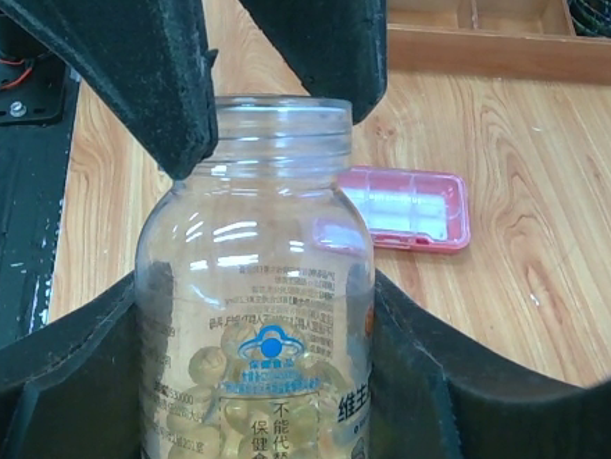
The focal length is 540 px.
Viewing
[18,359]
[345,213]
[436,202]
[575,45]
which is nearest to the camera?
[18,359]

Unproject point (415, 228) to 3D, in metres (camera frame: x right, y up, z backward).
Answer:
(0.084, 0.001, -0.416)

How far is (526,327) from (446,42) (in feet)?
0.841

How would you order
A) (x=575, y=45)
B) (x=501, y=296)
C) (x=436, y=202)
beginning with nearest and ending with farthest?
1. (x=501, y=296)
2. (x=436, y=202)
3. (x=575, y=45)

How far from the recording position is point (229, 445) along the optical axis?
98 mm

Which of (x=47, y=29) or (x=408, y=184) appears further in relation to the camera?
(x=408, y=184)

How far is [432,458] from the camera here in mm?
74

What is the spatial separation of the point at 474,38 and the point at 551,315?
9.67 inches

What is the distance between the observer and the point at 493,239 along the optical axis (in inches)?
16.67

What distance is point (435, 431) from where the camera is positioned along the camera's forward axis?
0.237ft

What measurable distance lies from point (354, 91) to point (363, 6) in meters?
0.017

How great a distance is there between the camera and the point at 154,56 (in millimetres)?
79

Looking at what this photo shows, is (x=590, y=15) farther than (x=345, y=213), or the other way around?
(x=590, y=15)

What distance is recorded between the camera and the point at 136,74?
0.275 ft

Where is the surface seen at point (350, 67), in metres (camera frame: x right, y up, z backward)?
(0.010, 0.035, -0.115)

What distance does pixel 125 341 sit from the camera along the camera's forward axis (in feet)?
0.351

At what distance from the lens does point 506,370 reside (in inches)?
3.09

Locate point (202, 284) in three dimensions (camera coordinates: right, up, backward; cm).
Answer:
(-1.8, -1.0, -9.5)

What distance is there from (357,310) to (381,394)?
18mm

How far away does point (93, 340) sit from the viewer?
0.299ft

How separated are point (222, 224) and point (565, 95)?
49.6 centimetres

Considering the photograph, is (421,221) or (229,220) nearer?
(229,220)

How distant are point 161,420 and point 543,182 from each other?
42.2 cm
